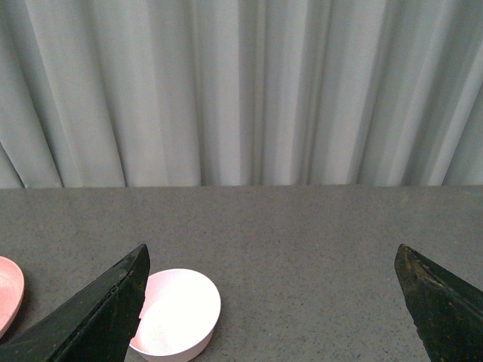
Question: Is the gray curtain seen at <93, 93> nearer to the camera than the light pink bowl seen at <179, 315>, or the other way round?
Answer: The light pink bowl is nearer the lens.

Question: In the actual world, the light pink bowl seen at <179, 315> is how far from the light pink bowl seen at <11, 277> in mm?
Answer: Somewhere around 255 mm.

